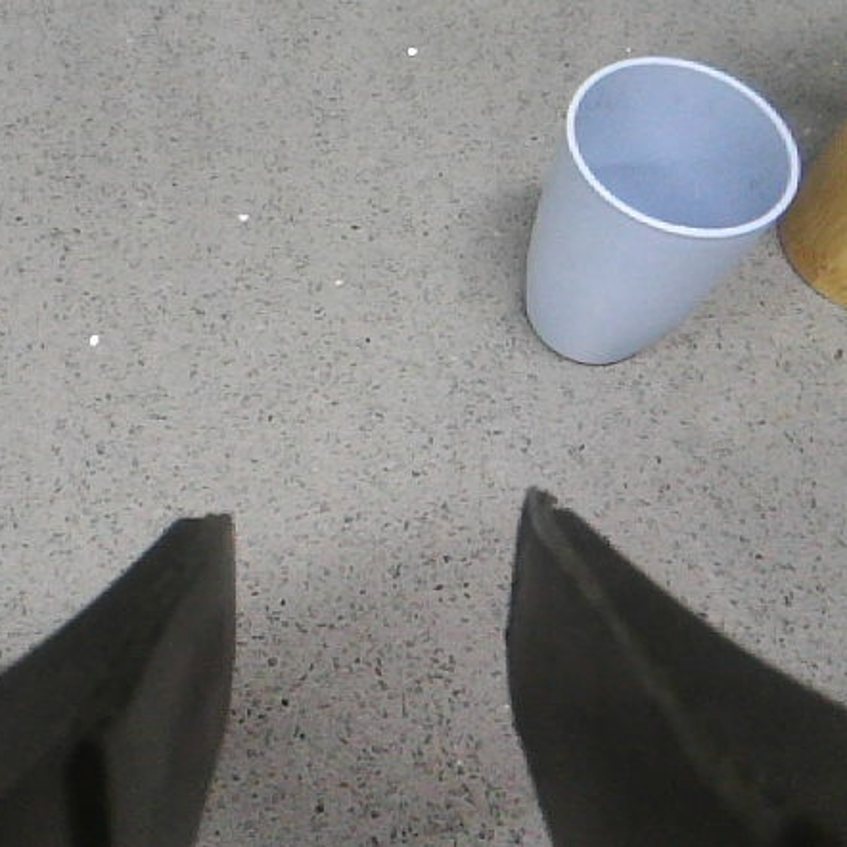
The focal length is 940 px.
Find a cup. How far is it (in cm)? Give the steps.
Pixel: (675, 167)
Opposite edges: (527, 315), (741, 85)
Size in the image = √((741 − 527)² + (315 − 85)²) = 314 px
Physical size ≈ 11.4 cm
Depth = focal length × physical size / size in the image = 940 × 11.4 / 314 = 34.1 cm
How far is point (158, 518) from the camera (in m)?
0.336
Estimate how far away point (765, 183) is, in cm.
32.1
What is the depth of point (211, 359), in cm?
37.2
